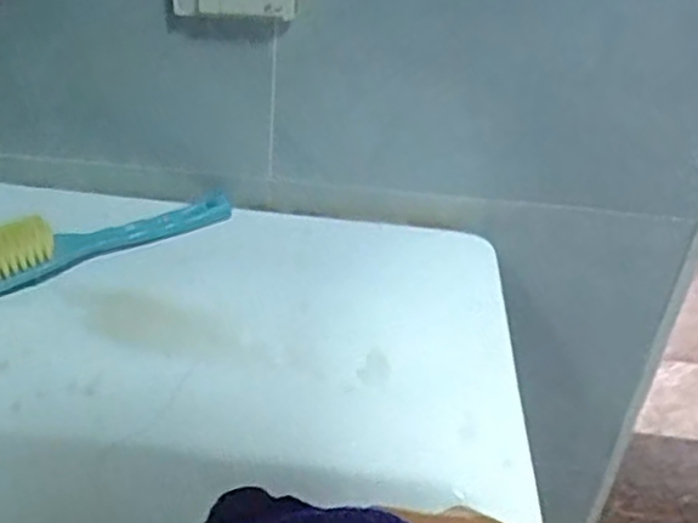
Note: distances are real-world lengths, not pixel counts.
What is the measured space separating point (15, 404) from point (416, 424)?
0.783 feet

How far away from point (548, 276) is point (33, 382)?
40.4cm

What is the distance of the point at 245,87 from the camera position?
57.8 centimetres

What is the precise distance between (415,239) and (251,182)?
13.8 cm

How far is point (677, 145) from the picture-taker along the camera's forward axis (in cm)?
59.3

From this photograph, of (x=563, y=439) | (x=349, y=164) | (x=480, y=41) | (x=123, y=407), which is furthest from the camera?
(x=563, y=439)

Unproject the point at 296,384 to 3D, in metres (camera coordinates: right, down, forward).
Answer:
(-0.033, 0.076, 0.502)

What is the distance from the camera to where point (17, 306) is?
53.2cm

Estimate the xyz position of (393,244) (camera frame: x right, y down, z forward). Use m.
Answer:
(0.034, -0.014, 0.612)

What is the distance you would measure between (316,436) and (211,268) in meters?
0.167

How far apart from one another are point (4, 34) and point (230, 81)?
0.176 m

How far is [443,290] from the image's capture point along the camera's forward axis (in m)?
0.576

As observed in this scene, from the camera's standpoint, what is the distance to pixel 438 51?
0.553 meters

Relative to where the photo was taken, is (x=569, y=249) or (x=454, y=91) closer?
(x=454, y=91)

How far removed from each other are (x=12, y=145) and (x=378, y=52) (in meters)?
0.314

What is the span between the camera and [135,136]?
0.609m

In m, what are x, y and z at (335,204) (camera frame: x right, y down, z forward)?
(-0.011, -0.046, 0.627)

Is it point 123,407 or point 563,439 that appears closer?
point 123,407

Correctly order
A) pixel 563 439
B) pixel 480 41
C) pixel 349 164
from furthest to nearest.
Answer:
pixel 563 439 → pixel 349 164 → pixel 480 41

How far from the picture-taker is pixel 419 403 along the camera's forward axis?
0.495 m

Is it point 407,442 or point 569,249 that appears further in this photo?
point 569,249

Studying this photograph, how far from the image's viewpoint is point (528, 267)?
0.657 metres

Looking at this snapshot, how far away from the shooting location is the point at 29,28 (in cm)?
57.9
